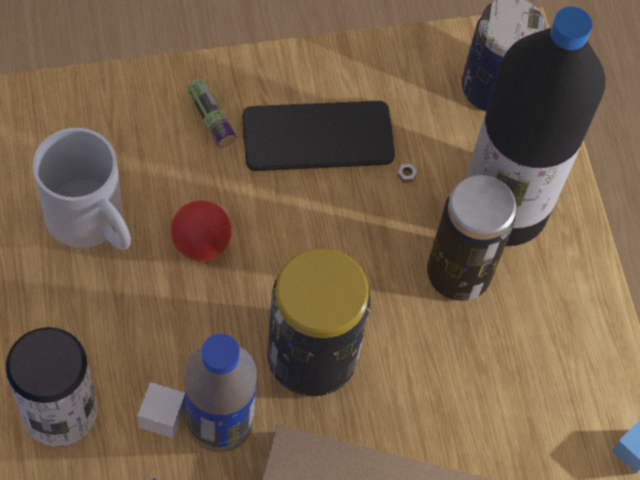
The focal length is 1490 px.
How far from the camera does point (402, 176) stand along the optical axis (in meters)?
1.44

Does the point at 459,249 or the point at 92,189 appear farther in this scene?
the point at 92,189

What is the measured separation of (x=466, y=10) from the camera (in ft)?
8.22

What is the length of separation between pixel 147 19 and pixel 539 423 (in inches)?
52.23

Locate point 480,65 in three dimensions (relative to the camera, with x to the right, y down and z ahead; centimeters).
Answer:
(15.3, -16.7, 142.1)

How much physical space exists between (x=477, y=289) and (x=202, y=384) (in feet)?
0.99

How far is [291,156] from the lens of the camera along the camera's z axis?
1.44 m

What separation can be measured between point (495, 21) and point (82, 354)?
49.9cm

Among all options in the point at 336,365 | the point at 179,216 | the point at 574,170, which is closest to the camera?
the point at 336,365

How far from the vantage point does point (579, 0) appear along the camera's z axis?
253.0cm

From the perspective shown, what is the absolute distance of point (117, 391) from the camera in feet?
4.37

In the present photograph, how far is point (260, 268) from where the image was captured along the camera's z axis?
139.3cm

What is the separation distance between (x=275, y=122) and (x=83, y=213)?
0.23 m

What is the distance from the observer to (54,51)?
7.943 feet

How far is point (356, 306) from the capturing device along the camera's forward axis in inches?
48.00

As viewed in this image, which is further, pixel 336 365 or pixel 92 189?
pixel 92 189

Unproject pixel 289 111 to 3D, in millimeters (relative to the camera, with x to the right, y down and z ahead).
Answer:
(-30, -126, 1461)
